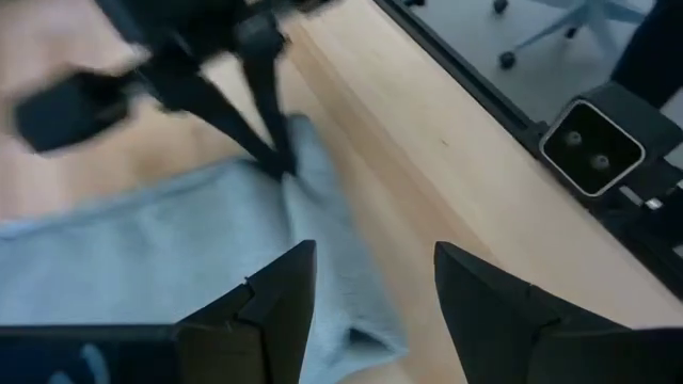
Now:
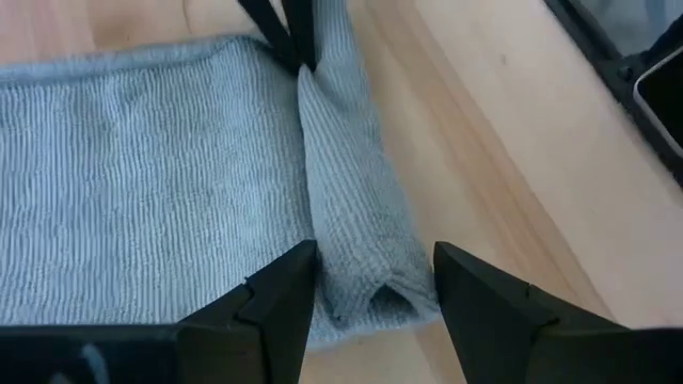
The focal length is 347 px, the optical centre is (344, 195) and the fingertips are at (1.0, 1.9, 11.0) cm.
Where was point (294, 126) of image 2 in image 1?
[285, 221]
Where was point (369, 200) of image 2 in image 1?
[339, 269]
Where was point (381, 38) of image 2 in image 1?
[347, 141]
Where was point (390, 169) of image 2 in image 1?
[360, 242]
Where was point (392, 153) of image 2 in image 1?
[364, 228]
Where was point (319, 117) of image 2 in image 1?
[302, 214]
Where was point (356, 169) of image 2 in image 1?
[332, 247]
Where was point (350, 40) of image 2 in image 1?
[320, 148]
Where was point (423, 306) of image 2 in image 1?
[392, 342]
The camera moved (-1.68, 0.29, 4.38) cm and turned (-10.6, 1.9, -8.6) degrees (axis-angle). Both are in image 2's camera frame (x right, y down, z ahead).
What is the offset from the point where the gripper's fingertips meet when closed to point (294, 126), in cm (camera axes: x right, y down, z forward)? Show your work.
Same point in image 1: (285, 221)
Lens distortion: small
With the camera's turn undone = (285, 221) rotated by (10.6, -1.9, 8.6) degrees = (274, 147)
Shift in y = 147 − 126 = 21 px
Pixels from centre = 147 − 195 = -48 px
Depth = (focal length × move down − pixels from centre × move ahead) / shift = (347 × 0.29 − (-48) × 4.38) / 21 = (100.63 − (-210.24)) / 21 = 310.87 / 21 = 14.8 cm
Right of the camera = (x − centre x) × depth / focal length = (294 − 344) × 14.8 / 347 = -2.1 cm
Down from the camera = (y − centre y) × depth / focal length = (126 − 195) × 14.8 / 347 = -2.9 cm
From the fingertips = (right, down, depth) − fingertips = (-2.1, -2.9, 14.8) − (1.0, 1.9, 11.0) = (-3.1, -4.8, 3.8) cm
Between the fingers? no
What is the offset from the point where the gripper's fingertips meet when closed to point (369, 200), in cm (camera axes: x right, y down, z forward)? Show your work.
Same point in image 1: (339, 269)
Lens distortion: small
With the camera's turn undone = (339, 269) rotated by (10.6, -1.9, 8.6) degrees = (322, 202)
Shift in x = 322 − 369 = -47 px
Pixels from centre = 322 − 344 = -22 px
Depth = (focal length × move right − pixels from centre × move ahead) / shift = (347 × (-1.68) − (-22) × 4.38) / (-47) = (-582.96 − (-96.36)) / (-47) = -486.6 / (-47) = 10.4 cm
Right of the camera = (x − centre x) × depth / focal length = (369 − 344) × 10.4 / 347 = 0.7 cm
Down from the camera = (y − centre y) × depth / focal length = (200 − 195) × 10.4 / 347 = 0.1 cm
From the fingertips = (right, down, depth) − fingertips = (0.7, 0.1, 10.4) − (1.0, 1.9, 11.0) = (-0.3, -1.8, -0.6) cm
Between the fingers? no
